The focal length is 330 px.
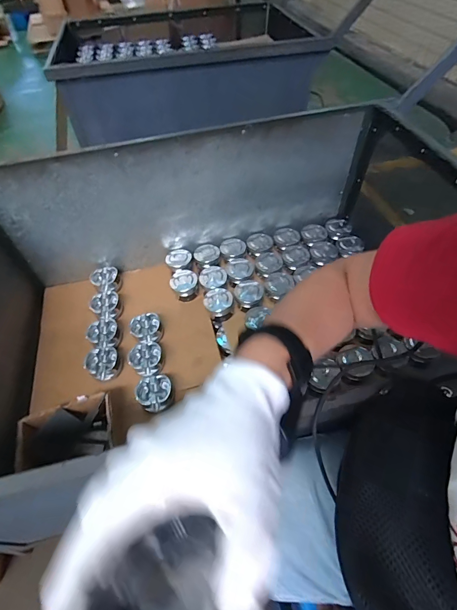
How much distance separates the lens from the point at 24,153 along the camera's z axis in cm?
195.9

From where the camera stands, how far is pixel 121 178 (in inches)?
32.89

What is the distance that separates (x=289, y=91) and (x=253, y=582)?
5.984 feet

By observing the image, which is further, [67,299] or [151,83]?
[151,83]

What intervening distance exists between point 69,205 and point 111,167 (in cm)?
16.1

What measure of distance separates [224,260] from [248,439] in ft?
2.957

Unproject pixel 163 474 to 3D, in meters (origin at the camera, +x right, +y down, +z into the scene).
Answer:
(-0.035, 0.090, 0.173)

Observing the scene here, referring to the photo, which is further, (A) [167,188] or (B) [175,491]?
(A) [167,188]

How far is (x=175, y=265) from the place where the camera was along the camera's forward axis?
1029 mm

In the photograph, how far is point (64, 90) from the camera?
1.229 meters

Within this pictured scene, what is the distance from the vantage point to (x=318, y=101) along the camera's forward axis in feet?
8.126

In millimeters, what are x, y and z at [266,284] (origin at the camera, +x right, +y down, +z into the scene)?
(108, -60, 957)

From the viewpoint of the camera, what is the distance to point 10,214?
835 millimetres

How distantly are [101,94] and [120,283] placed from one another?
0.846 meters

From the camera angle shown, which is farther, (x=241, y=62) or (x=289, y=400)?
(x=241, y=62)

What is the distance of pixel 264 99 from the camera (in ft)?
5.123

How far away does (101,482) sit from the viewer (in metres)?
0.185

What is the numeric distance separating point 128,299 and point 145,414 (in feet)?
1.211

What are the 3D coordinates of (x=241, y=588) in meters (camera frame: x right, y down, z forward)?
(0.005, 0.126, 0.147)

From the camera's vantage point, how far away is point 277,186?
1006 mm

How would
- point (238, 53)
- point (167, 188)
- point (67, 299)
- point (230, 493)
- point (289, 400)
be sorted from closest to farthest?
1. point (230, 493)
2. point (289, 400)
3. point (167, 188)
4. point (67, 299)
5. point (238, 53)

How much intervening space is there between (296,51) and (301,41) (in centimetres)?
3.7

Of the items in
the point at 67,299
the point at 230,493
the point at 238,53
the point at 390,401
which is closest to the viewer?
the point at 230,493
